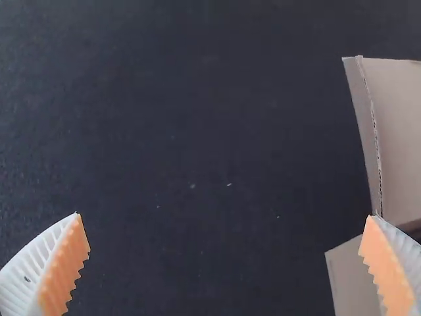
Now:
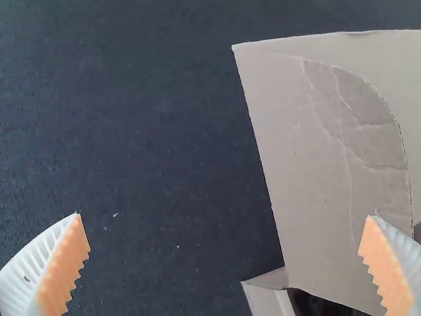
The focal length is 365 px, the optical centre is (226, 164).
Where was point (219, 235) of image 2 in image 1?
[311, 212]
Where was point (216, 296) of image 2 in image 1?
[303, 262]
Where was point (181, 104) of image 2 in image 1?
[288, 108]
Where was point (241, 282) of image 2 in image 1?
[325, 253]
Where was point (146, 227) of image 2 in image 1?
[253, 197]
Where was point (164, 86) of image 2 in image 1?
[275, 93]
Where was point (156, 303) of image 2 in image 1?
[252, 261]
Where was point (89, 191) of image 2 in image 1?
[207, 162]
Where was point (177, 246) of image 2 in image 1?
[277, 216]
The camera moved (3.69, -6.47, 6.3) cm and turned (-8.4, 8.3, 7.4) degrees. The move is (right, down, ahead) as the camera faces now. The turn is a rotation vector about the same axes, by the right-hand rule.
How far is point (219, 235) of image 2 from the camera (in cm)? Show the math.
Match in image 1: (311, 212)
Lens distortion: small
With the camera's turn undone = (311, 212) rotated by (8.4, -8.3, -7.4) degrees = (258, 150)
Parallax in y = 150 - 235 = -85 px
Pixels from centre = 150 - 164 = -14 px
Depth = (focal length * move down - pixels from centre * move ahead) / parallax = (365 * (-6.47) - (-14) * 6.3) / (-85) = (-2361.55 - (-88.2)) / (-85) = -2273.35 / (-85) = 26.7 cm
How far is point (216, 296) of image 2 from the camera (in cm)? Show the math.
Match in image 1: (303, 262)
Lens distortion: too large to triangulate
Depth by eye ≈ 25.6 cm
